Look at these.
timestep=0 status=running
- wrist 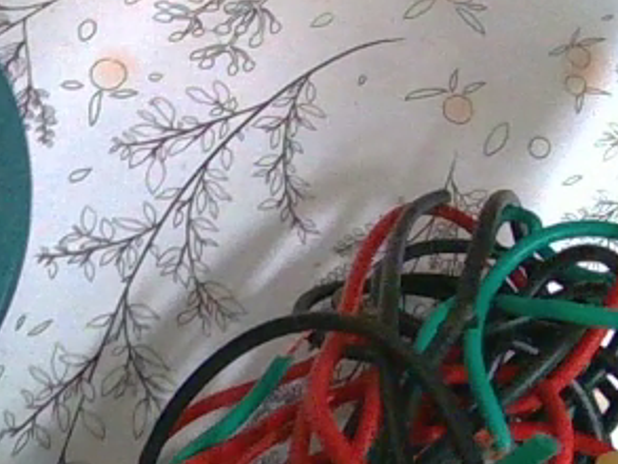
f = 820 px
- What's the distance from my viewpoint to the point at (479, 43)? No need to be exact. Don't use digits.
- Twenty-three centimetres
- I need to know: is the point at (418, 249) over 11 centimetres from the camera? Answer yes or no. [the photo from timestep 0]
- Yes
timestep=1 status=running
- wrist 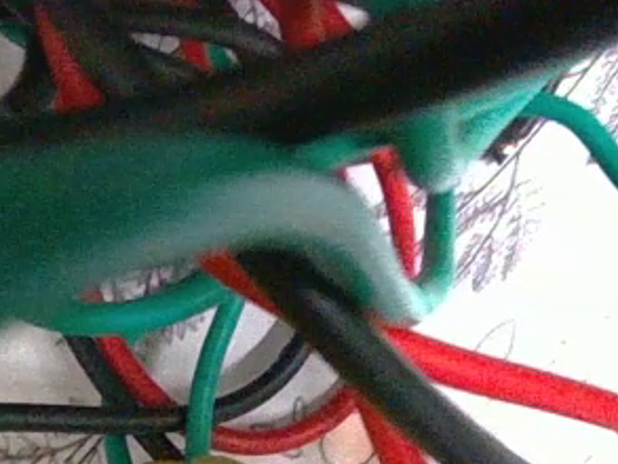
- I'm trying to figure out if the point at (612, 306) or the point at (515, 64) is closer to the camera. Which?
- The point at (515, 64)
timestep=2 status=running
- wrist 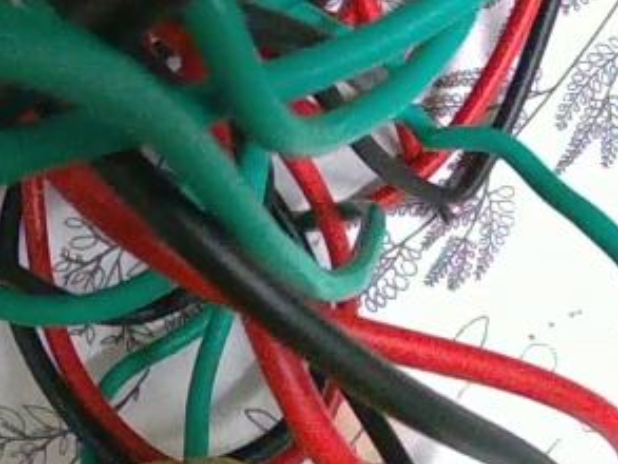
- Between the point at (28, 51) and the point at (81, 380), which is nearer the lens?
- The point at (28, 51)
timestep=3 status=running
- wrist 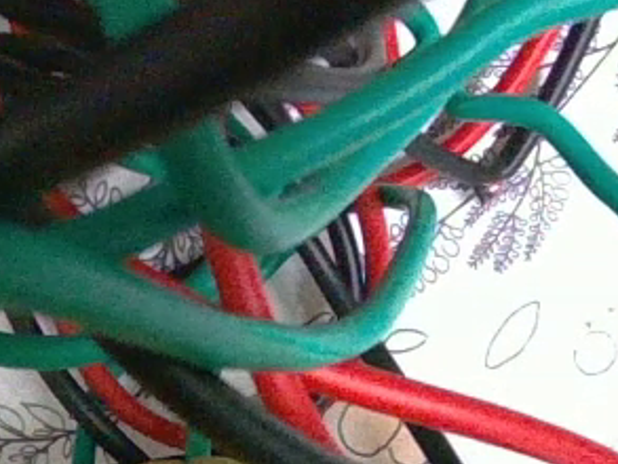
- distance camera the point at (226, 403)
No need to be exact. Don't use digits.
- Six centimetres
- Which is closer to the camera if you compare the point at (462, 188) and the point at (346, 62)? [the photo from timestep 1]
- The point at (346, 62)
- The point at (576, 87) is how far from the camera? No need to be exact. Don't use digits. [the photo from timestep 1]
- Thirteen centimetres
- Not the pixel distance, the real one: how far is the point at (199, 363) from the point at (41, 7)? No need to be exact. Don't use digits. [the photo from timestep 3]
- Three centimetres
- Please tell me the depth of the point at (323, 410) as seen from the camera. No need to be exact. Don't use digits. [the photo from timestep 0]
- Thirteen centimetres
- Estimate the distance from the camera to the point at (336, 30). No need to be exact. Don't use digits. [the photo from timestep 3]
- Four centimetres
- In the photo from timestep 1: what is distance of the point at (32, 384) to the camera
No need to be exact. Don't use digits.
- Eleven centimetres
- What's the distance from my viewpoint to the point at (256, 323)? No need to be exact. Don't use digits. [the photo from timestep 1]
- Eleven centimetres
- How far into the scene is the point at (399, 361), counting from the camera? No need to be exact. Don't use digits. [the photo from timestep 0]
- Thirteen centimetres
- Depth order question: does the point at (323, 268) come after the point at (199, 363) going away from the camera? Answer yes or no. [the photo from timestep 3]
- Yes
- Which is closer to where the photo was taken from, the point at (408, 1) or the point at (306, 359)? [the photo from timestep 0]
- The point at (306, 359)
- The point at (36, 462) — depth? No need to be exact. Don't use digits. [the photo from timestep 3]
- Eleven centimetres
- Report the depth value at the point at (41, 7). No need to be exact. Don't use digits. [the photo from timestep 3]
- Seven centimetres
